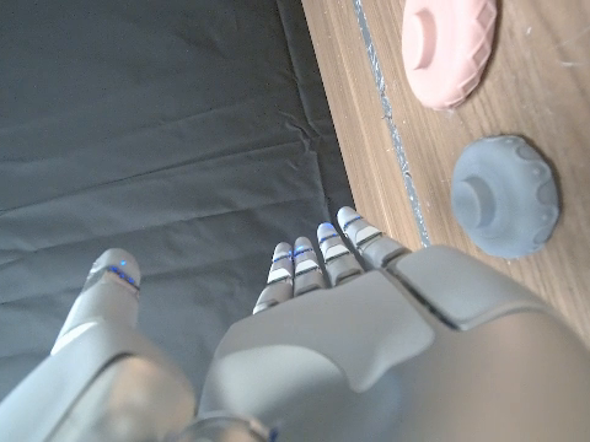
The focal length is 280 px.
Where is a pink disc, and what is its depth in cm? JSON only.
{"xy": [446, 25], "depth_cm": 14.1}
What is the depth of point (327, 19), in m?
0.413
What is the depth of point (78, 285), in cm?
50.3
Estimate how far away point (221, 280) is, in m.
0.507
